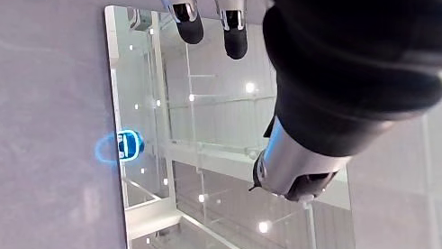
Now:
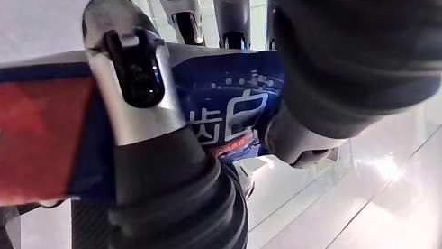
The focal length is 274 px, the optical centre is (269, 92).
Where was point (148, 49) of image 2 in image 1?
moved
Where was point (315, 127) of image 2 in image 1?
on the gripper
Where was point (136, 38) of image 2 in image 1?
moved
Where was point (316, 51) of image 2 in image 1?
on the gripper
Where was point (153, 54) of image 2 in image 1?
moved
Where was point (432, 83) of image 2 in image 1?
on the gripper
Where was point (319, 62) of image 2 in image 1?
on the gripper
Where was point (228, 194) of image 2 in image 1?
on the gripper
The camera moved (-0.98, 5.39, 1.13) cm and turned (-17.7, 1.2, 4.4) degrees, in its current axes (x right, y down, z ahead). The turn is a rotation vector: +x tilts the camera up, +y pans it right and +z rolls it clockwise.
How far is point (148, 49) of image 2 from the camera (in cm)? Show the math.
Match in image 1: it moved, so can't triangulate
Depth ≈ 6.8 cm
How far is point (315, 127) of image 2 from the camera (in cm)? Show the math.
Match in image 1: it moves with the camera, so can't triangulate
Depth ≈ 8.1 cm
